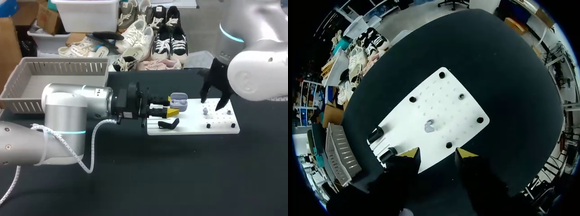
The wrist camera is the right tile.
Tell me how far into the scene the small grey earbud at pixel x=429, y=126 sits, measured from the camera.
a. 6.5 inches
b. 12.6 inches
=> a
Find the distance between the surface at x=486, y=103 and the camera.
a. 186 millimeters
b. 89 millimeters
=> a
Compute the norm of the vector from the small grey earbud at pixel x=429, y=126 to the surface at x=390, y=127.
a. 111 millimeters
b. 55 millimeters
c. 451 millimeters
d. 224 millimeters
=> a
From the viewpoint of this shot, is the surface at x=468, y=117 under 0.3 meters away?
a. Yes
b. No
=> a
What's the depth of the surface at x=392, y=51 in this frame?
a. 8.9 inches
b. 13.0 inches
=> a
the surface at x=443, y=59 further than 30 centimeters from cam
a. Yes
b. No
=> b
